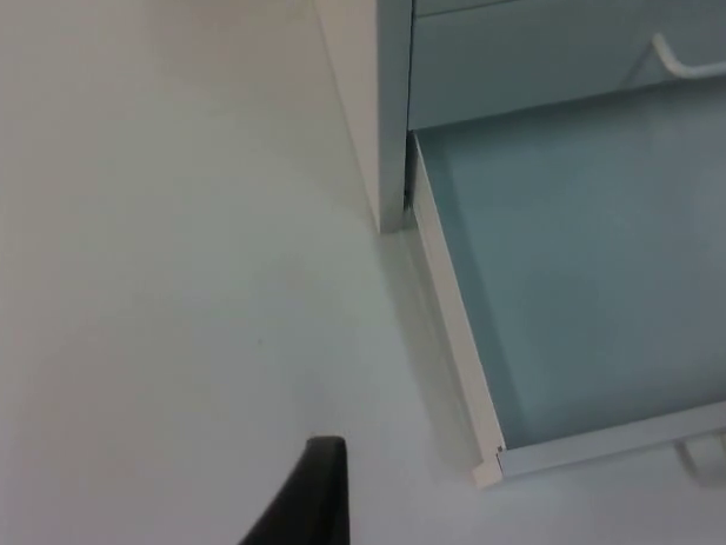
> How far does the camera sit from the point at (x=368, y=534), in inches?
~14.9 in
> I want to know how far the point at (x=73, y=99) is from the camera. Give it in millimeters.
~530 mm
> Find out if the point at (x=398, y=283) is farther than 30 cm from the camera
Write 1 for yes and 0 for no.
1
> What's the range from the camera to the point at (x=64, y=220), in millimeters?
~479 mm
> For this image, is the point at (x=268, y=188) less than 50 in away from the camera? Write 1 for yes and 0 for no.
1
